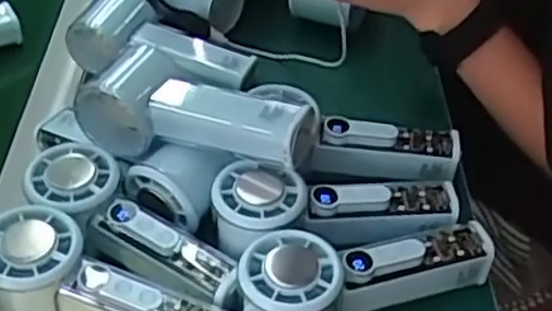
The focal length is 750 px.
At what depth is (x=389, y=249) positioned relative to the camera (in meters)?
0.436

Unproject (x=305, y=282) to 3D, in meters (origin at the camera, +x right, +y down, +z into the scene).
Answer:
(0.016, 0.069, 0.406)

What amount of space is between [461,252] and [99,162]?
234mm

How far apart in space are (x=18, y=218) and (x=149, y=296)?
0.295 ft

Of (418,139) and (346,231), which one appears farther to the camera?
(418,139)

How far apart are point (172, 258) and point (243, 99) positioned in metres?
0.106

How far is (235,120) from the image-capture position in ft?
1.512

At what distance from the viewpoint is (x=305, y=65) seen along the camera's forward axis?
627 millimetres

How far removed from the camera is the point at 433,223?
1.544 ft

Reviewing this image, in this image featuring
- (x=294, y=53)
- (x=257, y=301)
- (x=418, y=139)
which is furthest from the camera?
(x=294, y=53)

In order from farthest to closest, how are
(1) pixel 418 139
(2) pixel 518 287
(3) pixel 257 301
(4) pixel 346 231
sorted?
(2) pixel 518 287 → (1) pixel 418 139 → (4) pixel 346 231 → (3) pixel 257 301

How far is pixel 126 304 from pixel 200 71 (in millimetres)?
230

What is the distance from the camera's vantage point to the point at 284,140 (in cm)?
44.6

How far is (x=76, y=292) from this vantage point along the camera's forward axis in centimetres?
42.5

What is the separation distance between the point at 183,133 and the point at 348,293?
0.477 feet

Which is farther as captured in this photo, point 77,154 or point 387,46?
point 387,46

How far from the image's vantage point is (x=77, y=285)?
42.5 centimetres

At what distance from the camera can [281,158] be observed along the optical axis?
1.486 feet

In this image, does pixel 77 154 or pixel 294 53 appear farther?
pixel 294 53

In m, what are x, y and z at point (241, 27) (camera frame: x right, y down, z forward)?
(-0.031, -0.116, 0.681)

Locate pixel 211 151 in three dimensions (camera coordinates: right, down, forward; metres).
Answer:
(-0.041, -0.003, 0.476)

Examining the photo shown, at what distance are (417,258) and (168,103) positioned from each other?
0.612 ft

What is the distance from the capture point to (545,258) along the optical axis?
70.6 cm
